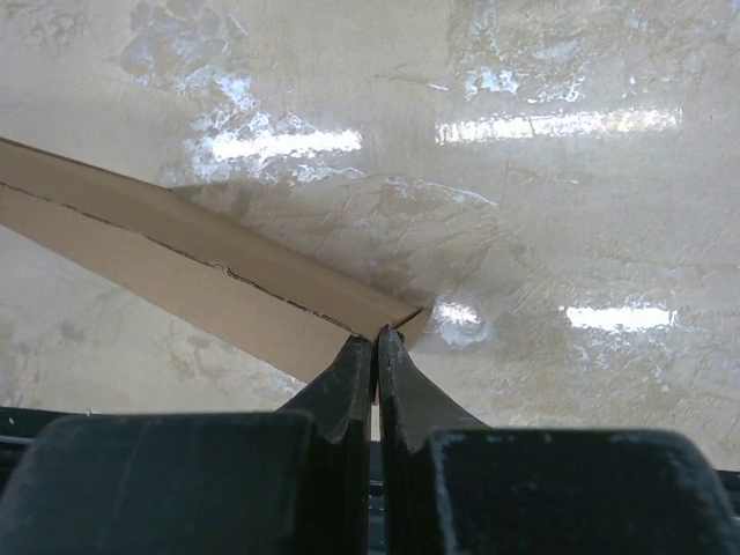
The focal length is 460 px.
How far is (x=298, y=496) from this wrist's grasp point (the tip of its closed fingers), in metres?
0.11

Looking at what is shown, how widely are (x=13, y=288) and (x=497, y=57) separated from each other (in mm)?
408

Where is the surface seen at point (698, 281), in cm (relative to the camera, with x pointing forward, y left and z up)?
(24.6, -17.5, 0.2)

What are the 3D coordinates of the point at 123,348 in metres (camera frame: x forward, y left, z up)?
(0.353, 0.201, -0.050)

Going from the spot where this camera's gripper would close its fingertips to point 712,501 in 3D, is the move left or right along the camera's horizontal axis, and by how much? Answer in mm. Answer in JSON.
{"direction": "right", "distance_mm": 24}

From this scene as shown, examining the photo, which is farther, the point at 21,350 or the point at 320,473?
the point at 21,350

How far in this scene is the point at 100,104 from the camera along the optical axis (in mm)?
320

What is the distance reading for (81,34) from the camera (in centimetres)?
31.3

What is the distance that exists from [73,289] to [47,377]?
8.7 centimetres

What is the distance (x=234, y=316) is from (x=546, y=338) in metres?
0.19

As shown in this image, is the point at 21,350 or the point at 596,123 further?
the point at 21,350

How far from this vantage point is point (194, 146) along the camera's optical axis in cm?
30.7

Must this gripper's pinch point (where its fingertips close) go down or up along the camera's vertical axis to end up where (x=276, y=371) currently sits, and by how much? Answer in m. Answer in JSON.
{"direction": "down", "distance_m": 0.044}

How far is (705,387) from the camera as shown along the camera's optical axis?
0.26 meters

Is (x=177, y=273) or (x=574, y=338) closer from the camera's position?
(x=177, y=273)

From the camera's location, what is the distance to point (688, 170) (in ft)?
0.78

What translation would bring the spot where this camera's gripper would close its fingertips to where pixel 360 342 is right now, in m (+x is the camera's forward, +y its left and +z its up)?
(-0.020, 0.004, 0.001)

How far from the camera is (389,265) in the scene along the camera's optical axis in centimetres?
28.8

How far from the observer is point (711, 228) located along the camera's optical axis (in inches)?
9.45

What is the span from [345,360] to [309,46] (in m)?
0.23

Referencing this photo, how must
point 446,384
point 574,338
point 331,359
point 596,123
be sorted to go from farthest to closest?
point 446,384 → point 574,338 → point 596,123 → point 331,359

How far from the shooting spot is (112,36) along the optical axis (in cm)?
30.8

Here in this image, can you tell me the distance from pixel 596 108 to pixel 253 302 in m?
0.21

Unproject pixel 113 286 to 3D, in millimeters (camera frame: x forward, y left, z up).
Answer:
(345, 203, -1)

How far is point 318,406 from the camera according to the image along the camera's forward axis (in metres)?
0.09

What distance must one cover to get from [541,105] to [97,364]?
37.4cm

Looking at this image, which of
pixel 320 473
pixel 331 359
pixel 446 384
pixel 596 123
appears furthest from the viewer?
pixel 446 384
